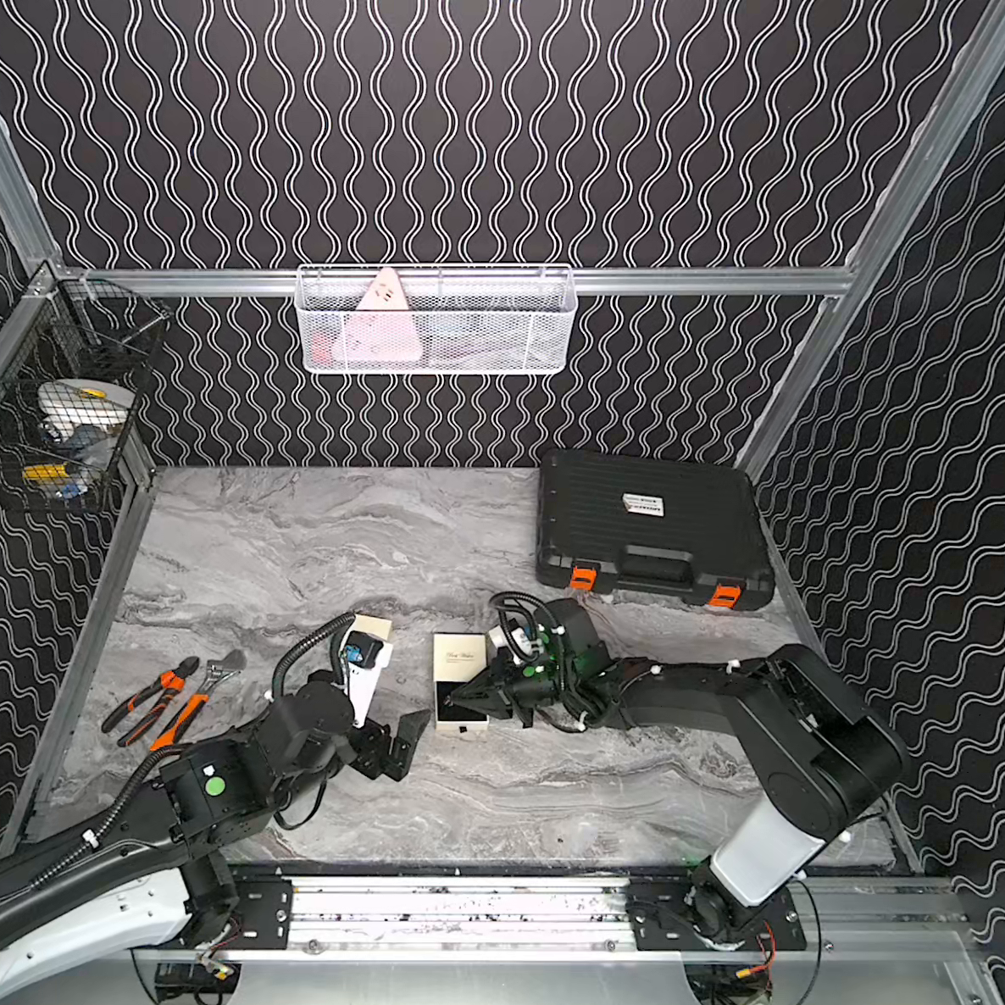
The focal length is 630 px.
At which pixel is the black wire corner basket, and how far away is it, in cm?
(49, 424), 84.6 cm
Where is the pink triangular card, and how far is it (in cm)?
(385, 330), 87.8 cm
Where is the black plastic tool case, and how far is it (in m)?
(606, 524), 1.065 m
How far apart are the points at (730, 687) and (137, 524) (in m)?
1.014
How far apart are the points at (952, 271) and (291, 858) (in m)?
1.114
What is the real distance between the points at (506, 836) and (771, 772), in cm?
41.5
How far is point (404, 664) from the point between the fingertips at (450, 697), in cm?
11.7
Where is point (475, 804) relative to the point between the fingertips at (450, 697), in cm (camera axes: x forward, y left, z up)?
-3.3, -3.2, -13.5
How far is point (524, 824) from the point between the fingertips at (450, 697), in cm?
18.7
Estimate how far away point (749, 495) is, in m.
1.097
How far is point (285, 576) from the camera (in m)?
1.082
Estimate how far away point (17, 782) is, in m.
0.892
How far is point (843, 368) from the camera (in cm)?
100.5
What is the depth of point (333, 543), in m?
1.127
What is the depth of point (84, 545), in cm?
108.1
